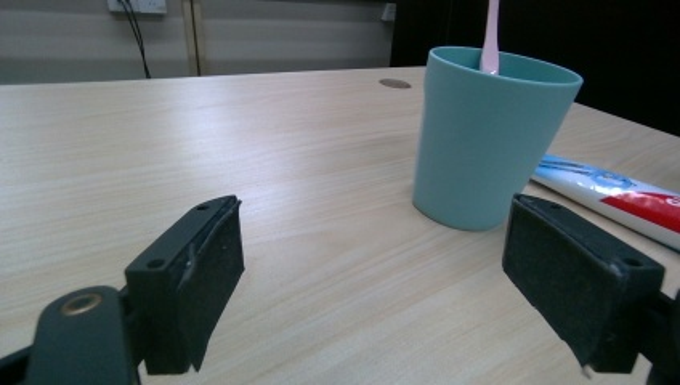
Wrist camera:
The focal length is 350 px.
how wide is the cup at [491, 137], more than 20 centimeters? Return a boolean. false
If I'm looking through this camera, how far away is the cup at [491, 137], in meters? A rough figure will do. approximately 0.19 meters
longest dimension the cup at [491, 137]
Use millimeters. approximately 122 millimeters
